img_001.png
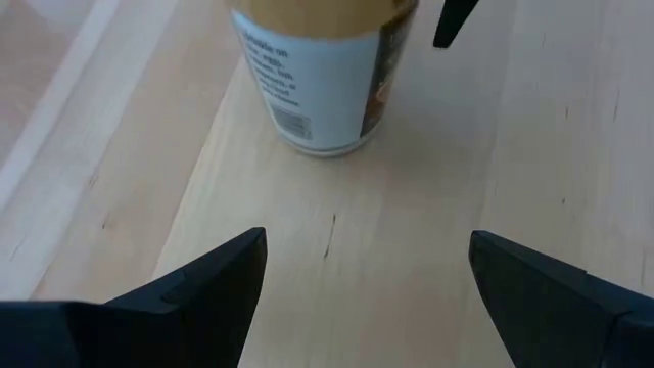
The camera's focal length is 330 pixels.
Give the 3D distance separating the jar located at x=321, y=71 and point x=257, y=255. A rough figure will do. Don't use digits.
six centimetres
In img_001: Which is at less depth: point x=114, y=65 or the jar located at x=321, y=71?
the jar located at x=321, y=71
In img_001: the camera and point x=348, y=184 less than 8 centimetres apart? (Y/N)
N
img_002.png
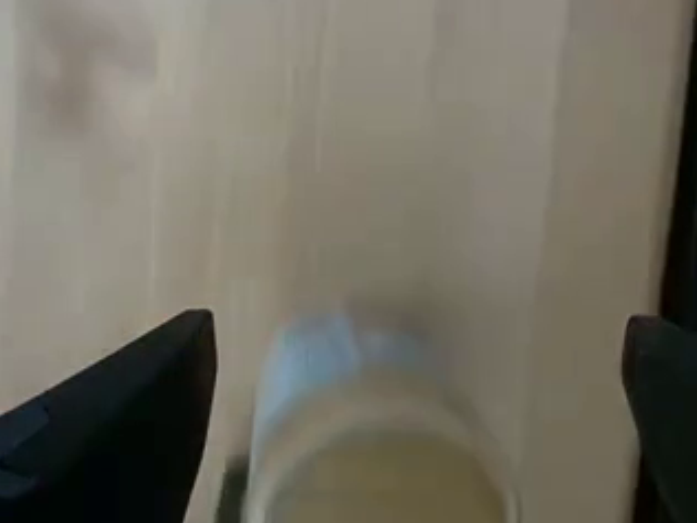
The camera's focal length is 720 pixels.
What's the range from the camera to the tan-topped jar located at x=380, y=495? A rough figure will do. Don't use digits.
fifteen centimetres
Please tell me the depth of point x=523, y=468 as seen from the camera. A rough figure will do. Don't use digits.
twenty-seven centimetres
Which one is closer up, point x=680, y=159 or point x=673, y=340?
point x=673, y=340
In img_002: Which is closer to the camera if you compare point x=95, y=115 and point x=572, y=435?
point x=95, y=115
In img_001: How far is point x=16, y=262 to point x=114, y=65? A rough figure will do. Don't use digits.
eleven centimetres
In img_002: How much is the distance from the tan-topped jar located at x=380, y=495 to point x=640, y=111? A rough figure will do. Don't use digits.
seventeen centimetres
